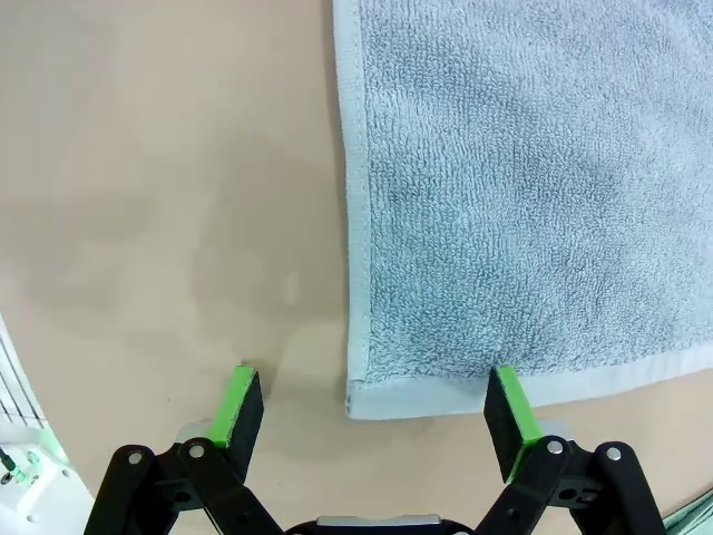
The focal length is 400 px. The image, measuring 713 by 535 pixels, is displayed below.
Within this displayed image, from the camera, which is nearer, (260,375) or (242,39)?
(242,39)

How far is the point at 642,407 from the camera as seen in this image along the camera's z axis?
171 mm

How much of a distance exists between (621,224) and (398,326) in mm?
95

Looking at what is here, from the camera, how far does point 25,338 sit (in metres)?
0.137

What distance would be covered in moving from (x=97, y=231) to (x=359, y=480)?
0.503 ft

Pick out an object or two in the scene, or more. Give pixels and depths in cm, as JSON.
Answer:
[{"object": "towel", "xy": [524, 190], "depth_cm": 12.8}]

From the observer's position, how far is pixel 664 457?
0.195 metres

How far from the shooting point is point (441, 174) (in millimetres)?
122

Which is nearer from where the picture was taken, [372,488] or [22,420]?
[372,488]

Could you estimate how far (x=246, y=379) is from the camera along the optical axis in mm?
126

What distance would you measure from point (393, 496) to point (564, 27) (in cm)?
21.2

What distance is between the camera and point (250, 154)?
118 mm

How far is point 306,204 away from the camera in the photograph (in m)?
0.125

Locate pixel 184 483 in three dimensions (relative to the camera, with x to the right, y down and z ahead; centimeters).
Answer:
(-4.3, 5.1, 8.4)

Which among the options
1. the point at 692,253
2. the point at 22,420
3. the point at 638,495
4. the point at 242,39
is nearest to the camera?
the point at 638,495

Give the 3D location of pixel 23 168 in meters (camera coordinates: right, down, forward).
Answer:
(-0.127, -0.040, 0.111)

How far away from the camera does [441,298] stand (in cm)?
13.8

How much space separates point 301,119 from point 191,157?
0.037 m
